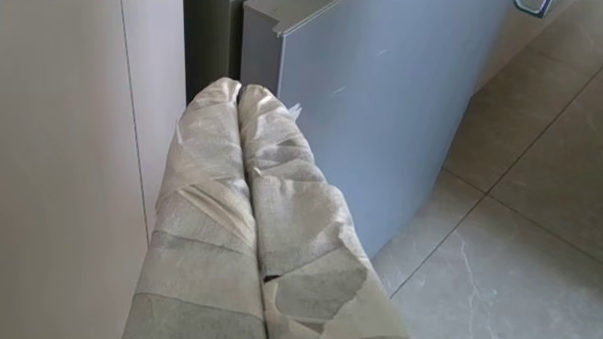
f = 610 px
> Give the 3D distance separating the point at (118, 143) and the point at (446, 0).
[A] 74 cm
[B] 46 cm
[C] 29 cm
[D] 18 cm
B
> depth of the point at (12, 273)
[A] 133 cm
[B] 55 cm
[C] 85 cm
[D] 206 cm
B
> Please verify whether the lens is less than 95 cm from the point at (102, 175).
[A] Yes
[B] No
A
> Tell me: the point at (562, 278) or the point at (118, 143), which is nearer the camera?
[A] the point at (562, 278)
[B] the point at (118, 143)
B
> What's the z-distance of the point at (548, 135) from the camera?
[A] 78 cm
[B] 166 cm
B
